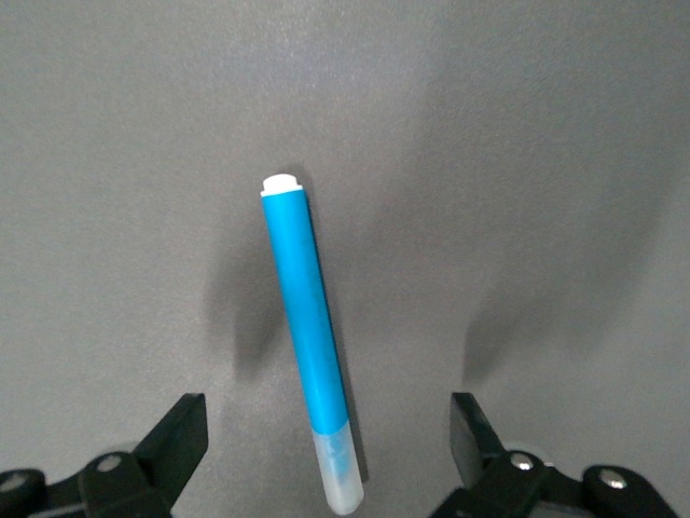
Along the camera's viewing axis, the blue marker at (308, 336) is 15.2 centimeters out.
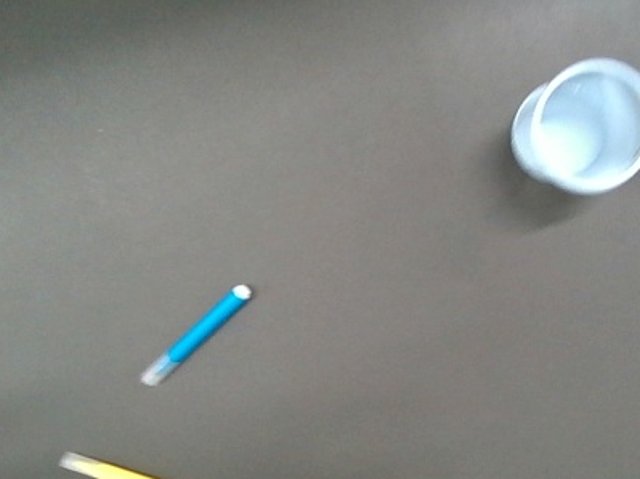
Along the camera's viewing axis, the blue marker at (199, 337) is 58.6 centimeters out.
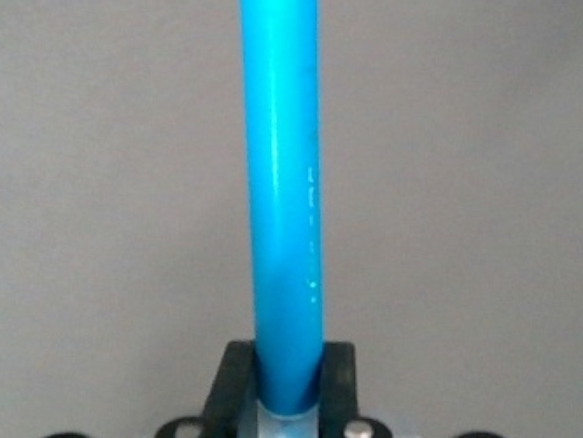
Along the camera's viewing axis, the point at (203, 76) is 37.4 centimeters out.
